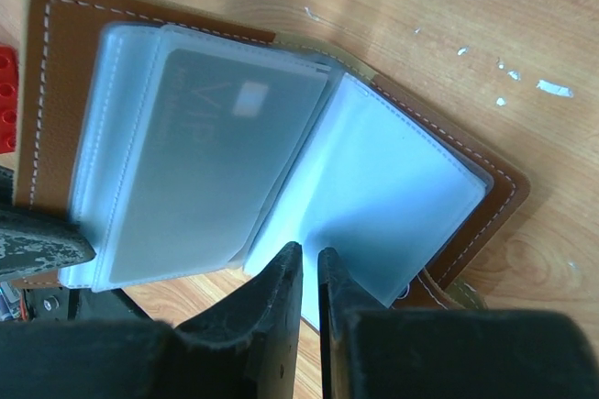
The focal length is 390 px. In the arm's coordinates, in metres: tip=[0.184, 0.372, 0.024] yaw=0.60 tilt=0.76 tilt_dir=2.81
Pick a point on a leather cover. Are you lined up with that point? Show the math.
Leather cover: pixel (71, 11)
Going straight down, the gripper lands at: (322, 243)
Gap right in the picture ≈ -0.010 m
Gap up in the picture ≈ 0.075 m
Picture right, in the arm's axes = (cos(yaw), sin(yaw)) = (cos(0.60), sin(0.60)) = (0.825, 0.565)
Picture up, in the arm's axes = (-sin(yaw), cos(yaw)) = (-0.565, 0.825)
Move = gap right × picture right + gap up × picture up = -0.010 × (0.825, 0.565) + 0.075 × (-0.565, 0.825) = (-0.051, 0.056) m
Goal = tip + move = (0.184, 0.372) + (-0.051, 0.056) = (0.133, 0.428) m
Length of the move = √((-0.051)² + 0.056²) = 0.076 m
Lined up (within 0.02 m)? 0.076 ≥ 0.02, so no
